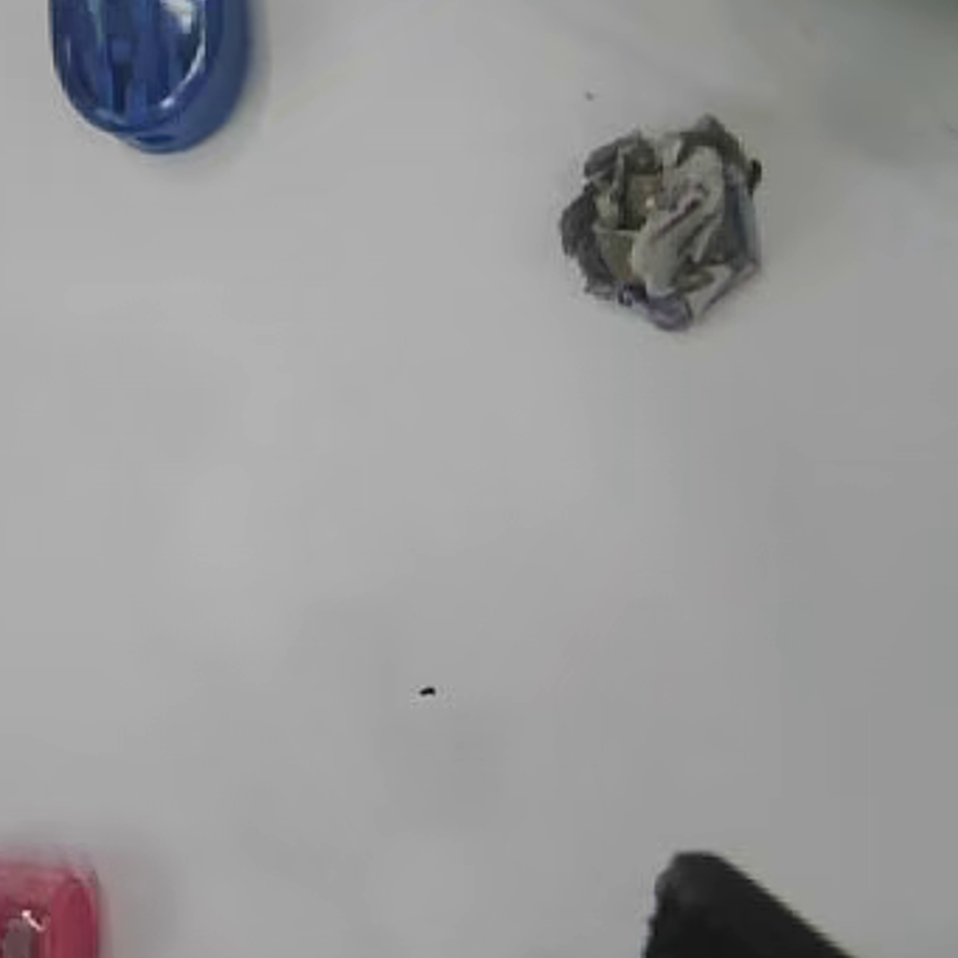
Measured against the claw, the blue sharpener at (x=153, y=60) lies left.
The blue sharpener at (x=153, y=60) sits 10.4 in from the camera.
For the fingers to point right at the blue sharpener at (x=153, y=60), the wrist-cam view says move up.
